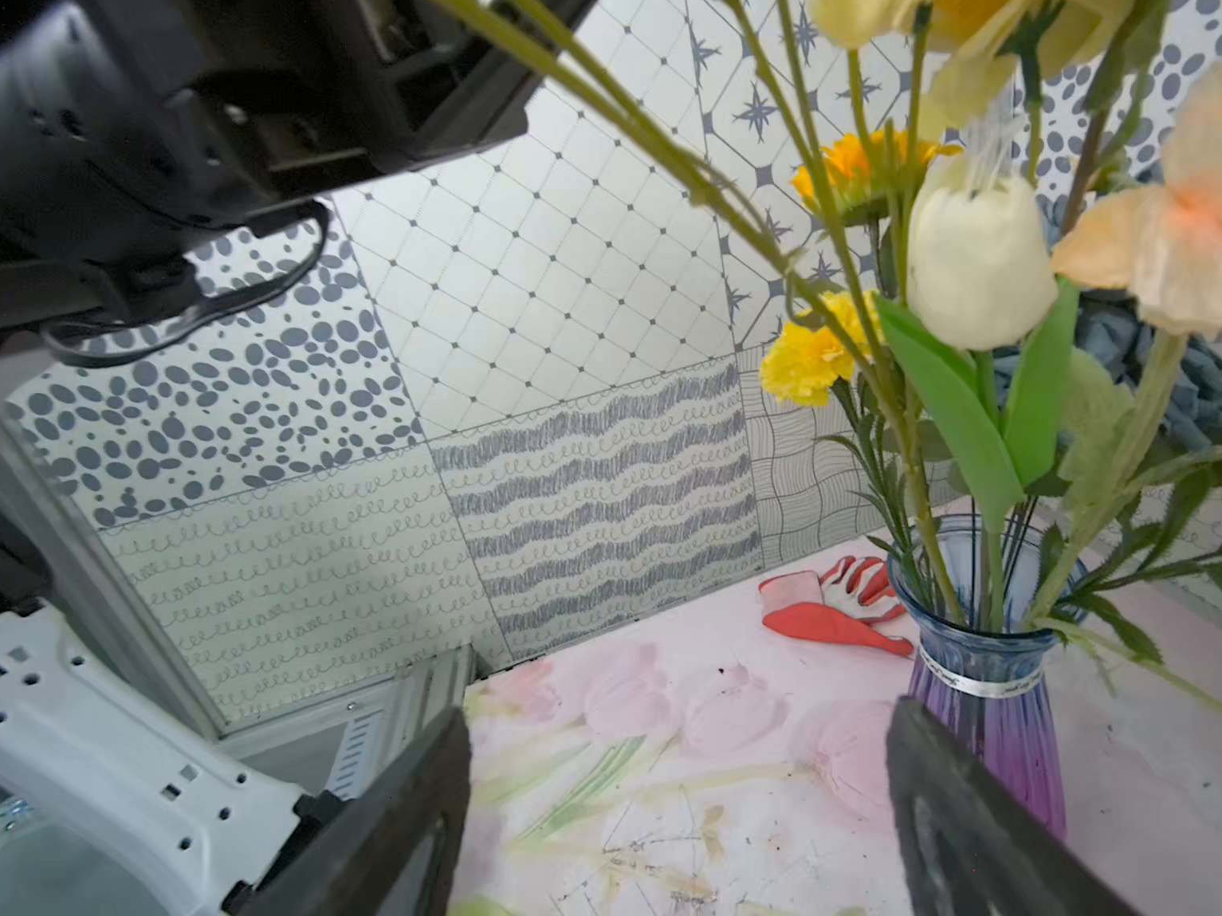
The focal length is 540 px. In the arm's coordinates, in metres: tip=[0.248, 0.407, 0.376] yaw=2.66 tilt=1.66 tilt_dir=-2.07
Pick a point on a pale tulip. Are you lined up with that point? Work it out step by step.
Pale tulip: at (978, 266)
Going straight down, the gripper lands: below the picture
Offset right in the picture ≈ 0.094 m
Offset up in the picture ≈ 0.083 m
Picture right, in the arm's axes = (cos(yaw), sin(yaw)) = (cos(2.66), sin(2.66)) = (-0.886, 0.463)
Picture up, in the arm's axes = (-sin(yaw), cos(yaw)) = (-0.463, -0.886)
Move = offset right × picture right + offset up × picture up = 0.094 × (-0.886, 0.463) + 0.083 × (-0.463, -0.886) = (-0.122, -0.030) m
New position = tip + move = (0.248, 0.407) + (-0.122, -0.030) = (0.126, 0.377) m
Length of the move = √((-0.122)² + (-0.030)²) = 0.126 m
Lined up (within 0.02 m)? 0.126 ≥ 0.02, so no
